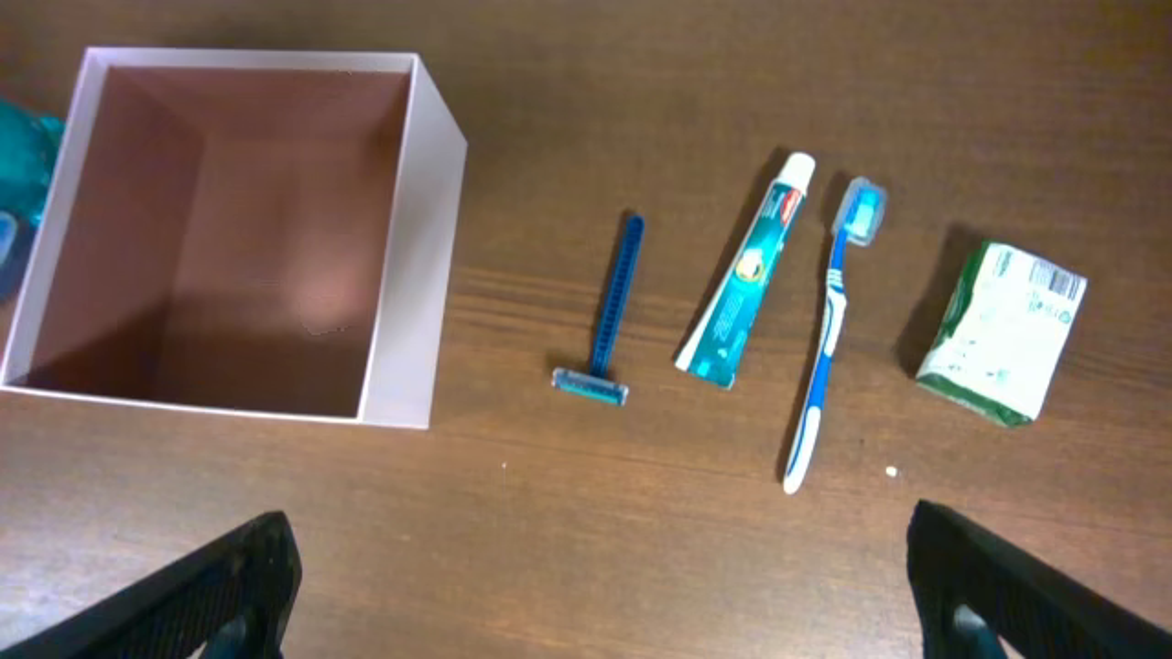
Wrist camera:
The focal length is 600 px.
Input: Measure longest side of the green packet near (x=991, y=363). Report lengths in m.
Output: about 0.089 meters
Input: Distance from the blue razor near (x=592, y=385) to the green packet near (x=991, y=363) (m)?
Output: about 0.212 meters
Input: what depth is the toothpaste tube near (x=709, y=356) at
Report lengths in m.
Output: about 0.345 meters
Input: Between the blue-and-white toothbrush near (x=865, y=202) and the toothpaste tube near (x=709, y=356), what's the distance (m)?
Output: about 0.131 meters
